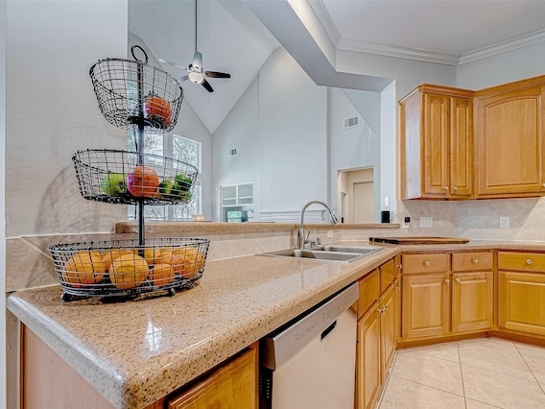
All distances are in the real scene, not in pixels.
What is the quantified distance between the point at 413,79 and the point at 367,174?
8.44 feet

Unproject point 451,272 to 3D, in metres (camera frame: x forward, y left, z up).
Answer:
(2.08, -1.40, -0.53)

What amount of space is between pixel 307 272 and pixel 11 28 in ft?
3.58

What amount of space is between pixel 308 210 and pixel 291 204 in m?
0.54

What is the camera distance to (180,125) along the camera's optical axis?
6434mm

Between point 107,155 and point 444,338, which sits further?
point 444,338

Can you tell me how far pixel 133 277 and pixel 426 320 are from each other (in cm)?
218

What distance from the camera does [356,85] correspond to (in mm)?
2932

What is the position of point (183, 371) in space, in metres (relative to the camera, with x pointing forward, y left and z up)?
(0.37, 0.12, -0.23)

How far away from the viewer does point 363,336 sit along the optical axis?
1.10 meters

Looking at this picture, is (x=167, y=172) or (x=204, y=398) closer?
(x=204, y=398)

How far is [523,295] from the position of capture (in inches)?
80.2

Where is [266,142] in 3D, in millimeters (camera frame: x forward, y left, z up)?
(6252, 132, 1410)

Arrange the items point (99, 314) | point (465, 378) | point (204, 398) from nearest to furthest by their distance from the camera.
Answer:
point (204, 398)
point (99, 314)
point (465, 378)

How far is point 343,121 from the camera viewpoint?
512 centimetres

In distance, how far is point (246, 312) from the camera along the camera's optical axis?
538 mm

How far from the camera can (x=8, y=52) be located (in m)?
0.73

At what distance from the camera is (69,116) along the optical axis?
834 mm

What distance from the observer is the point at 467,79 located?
280cm

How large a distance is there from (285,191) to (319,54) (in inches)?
141

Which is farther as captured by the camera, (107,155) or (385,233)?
(385,233)

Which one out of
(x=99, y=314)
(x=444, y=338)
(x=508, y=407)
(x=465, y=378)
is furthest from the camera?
(x=444, y=338)

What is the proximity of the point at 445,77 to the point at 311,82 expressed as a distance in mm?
3102
